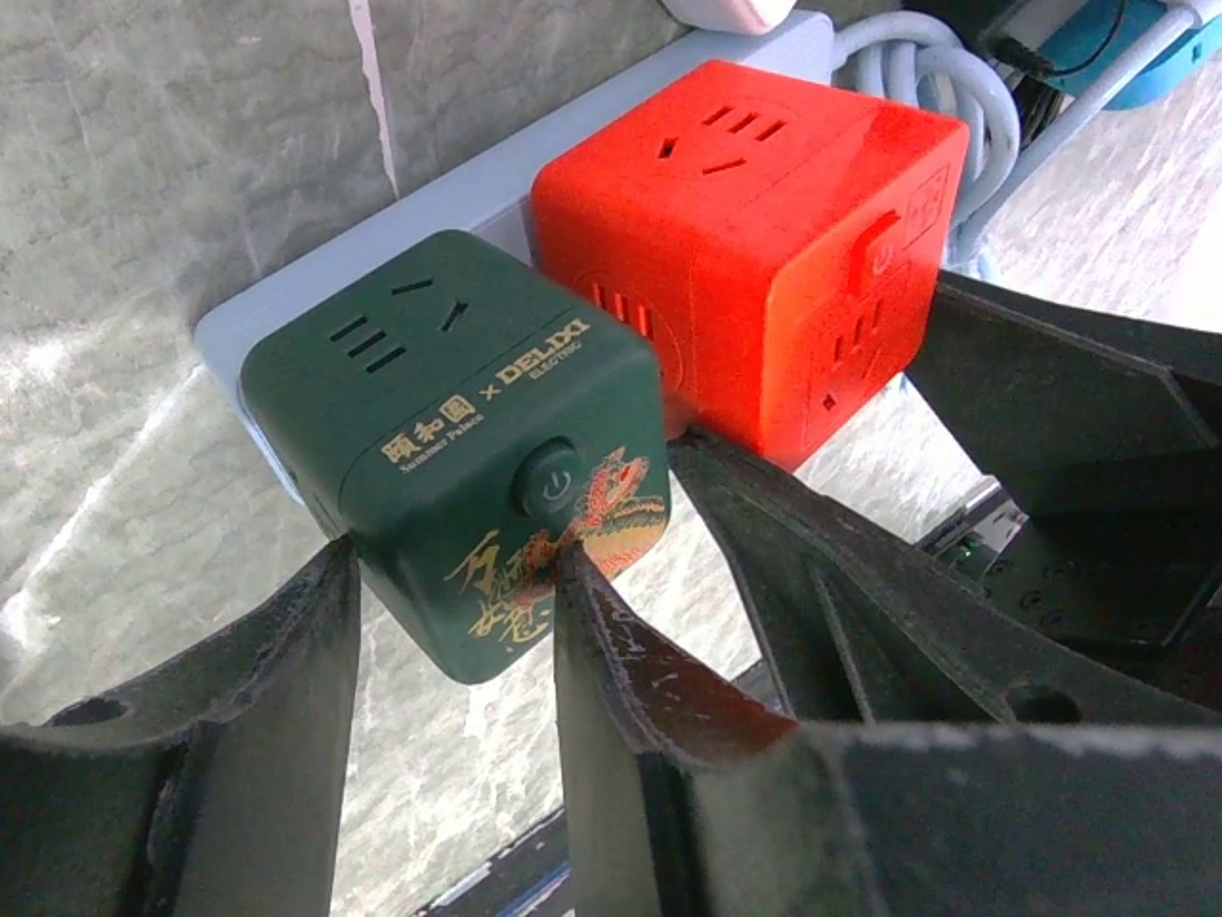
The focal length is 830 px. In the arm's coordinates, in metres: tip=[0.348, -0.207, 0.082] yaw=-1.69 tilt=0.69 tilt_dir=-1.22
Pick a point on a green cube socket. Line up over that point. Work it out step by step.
Green cube socket: at (453, 392)
Spot straight below the gripper: (460, 560)
Error right in the image ≈ -0.001 m
Error up in the image ≈ 0.035 m
Image right, in the arm's axes = (cos(yaw), sin(yaw)) = (cos(-1.69), sin(-1.69)) = (-0.119, -0.993)
Image up, in the arm's axes = (-sin(yaw), cos(yaw)) = (0.993, -0.119)
Move = error right * image right + error up * image up = -0.001 * (-0.119, -0.993) + 0.035 * (0.993, -0.119) = (0.035, -0.003) m
Goal = tip + move = (0.348, -0.207) + (0.035, -0.003) = (0.383, -0.210) m
Length of the move = sqrt(0.035^2 + (-0.003)^2) = 0.035 m
Lined up already (within 0.02 m)? 0.035 >= 0.02, so no
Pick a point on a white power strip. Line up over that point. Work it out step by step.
White power strip: at (476, 199)
Spot straight below the gripper: (460, 560)
Error right in the image ≈ 0.038 m
Error up in the image ≈ 0.047 m
Image right, in the arm's axes = (cos(yaw), sin(yaw)) = (cos(-1.69), sin(-1.69)) = (-0.119, -0.993)
Image up, in the arm's axes = (-sin(yaw), cos(yaw)) = (0.993, -0.119)
Move = error right * image right + error up * image up = 0.038 * (-0.119, -0.993) + 0.047 * (0.993, -0.119) = (0.042, -0.043) m
Goal = tip + move = (0.348, -0.207) + (0.042, -0.043) = (0.390, -0.250) m
Length of the move = sqrt(0.042^2 + (-0.043)^2) = 0.060 m
Lined up already (within 0.02 m)? 0.060 >= 0.02, so no
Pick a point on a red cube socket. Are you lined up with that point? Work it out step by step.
Red cube socket: at (747, 211)
Spot straight below the gripper: (460, 560)
Error right in the image ≈ 0.056 m
Error up in the image ≈ 0.055 m
Image right, in the arm's axes = (cos(yaw), sin(yaw)) = (cos(-1.69), sin(-1.69)) = (-0.119, -0.993)
Image up, in the arm's axes = (-sin(yaw), cos(yaw)) = (0.993, -0.119)
Move = error right * image right + error up * image up = 0.056 * (-0.119, -0.993) + 0.055 * (0.993, -0.119) = (0.048, -0.062) m
Goal = tip + move = (0.348, -0.207) + (0.048, -0.062) = (0.396, -0.269) m
Length of the move = sqrt(0.048^2 + (-0.062)^2) = 0.078 m
Lined up (within 0.02 m)? 0.078 >= 0.02, so no
